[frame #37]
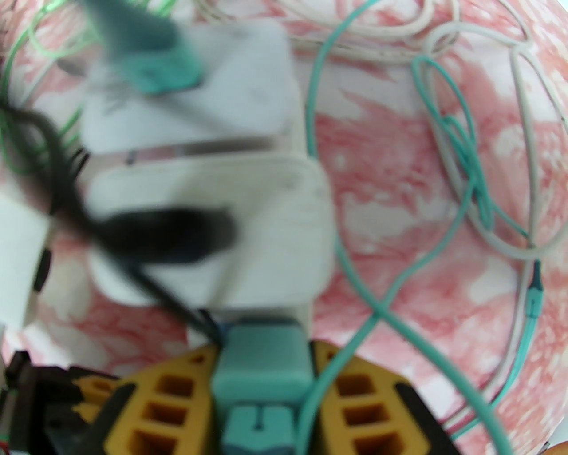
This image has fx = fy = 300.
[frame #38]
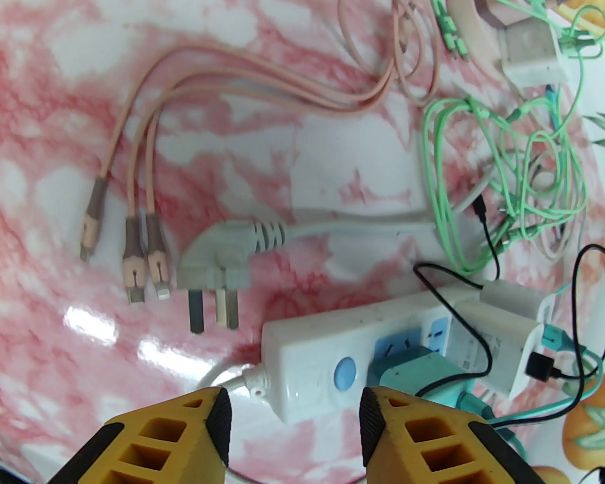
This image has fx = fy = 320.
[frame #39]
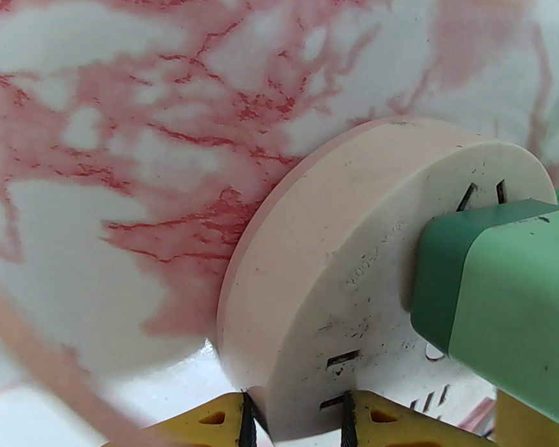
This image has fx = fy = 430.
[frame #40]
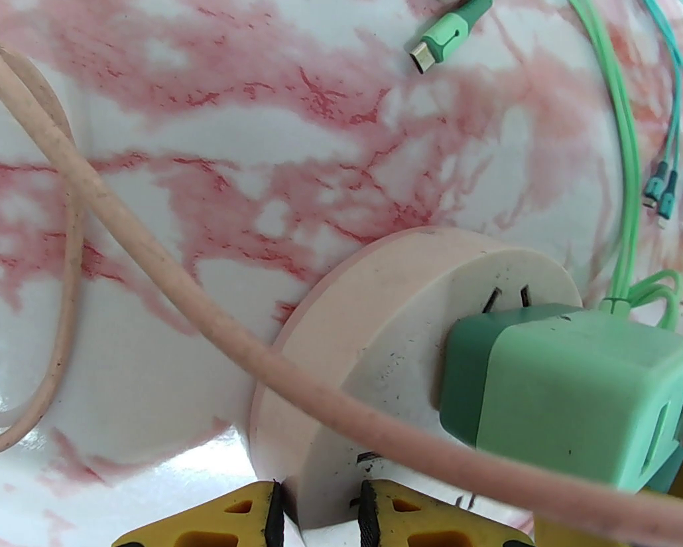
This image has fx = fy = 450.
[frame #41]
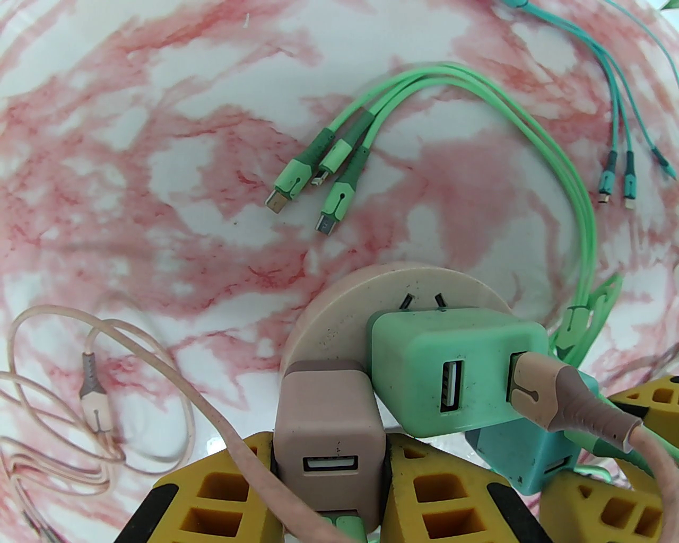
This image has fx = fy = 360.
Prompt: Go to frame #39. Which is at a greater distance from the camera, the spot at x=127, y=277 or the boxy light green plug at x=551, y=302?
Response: the spot at x=127, y=277

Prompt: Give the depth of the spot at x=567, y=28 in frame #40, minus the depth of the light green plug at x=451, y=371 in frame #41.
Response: 5.7 centimetres

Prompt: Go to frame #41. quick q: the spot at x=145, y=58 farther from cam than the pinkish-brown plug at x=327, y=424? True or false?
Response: true

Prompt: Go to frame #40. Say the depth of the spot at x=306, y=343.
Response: 8.8 centimetres

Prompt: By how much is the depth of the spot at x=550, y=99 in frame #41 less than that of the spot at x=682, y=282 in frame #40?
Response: 11.0 centimetres

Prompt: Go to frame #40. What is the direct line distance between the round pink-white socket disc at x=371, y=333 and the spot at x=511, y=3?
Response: 11.7 centimetres

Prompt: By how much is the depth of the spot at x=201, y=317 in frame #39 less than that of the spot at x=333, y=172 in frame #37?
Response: 3.6 centimetres

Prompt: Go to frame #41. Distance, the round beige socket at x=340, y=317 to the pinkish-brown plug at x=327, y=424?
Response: 4.7 centimetres

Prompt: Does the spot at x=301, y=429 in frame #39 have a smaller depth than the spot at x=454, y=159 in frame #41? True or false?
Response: true

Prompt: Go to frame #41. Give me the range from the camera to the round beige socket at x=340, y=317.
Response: 11.6 centimetres

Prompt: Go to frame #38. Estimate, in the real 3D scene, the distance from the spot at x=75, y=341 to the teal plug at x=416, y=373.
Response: 16.9 centimetres

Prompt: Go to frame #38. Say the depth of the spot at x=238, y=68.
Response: 13.6 centimetres

